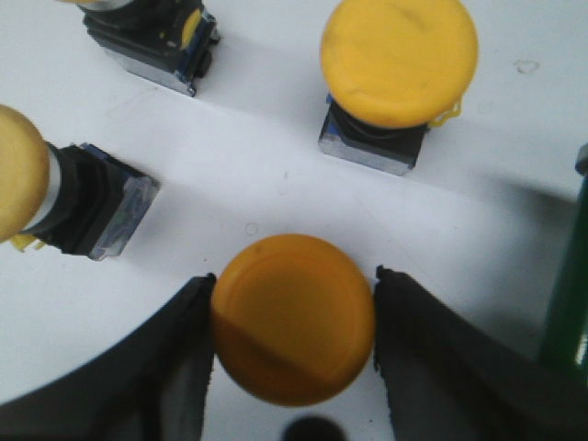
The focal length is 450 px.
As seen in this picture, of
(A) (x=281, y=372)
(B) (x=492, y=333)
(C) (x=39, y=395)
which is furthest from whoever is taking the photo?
(B) (x=492, y=333)

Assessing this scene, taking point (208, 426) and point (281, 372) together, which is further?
point (208, 426)

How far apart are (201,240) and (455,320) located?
116 millimetres

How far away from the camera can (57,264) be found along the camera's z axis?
0.613 ft

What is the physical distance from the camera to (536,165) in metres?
0.176

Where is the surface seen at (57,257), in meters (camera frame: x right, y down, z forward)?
(-0.098, 0.024, 0.187)

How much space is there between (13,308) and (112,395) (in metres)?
0.151

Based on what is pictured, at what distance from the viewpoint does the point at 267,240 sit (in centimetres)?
11.0

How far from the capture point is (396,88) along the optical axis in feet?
0.356

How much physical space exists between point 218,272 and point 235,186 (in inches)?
1.40

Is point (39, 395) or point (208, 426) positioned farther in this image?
point (208, 426)

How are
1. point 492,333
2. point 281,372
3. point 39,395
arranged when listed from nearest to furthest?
point 39,395 < point 281,372 < point 492,333

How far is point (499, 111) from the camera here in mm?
180

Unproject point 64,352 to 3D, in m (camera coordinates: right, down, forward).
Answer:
(-0.092, 0.061, 0.181)

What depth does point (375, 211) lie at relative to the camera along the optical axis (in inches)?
7.04

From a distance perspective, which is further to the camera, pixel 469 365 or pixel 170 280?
pixel 170 280

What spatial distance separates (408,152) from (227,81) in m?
0.086

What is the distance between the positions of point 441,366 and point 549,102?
0.464 ft

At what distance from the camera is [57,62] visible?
200mm

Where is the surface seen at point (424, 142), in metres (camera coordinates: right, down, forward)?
(0.052, -0.023, 0.181)

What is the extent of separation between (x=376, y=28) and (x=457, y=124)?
8.5cm

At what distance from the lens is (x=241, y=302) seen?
105 mm

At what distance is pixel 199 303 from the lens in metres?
0.105
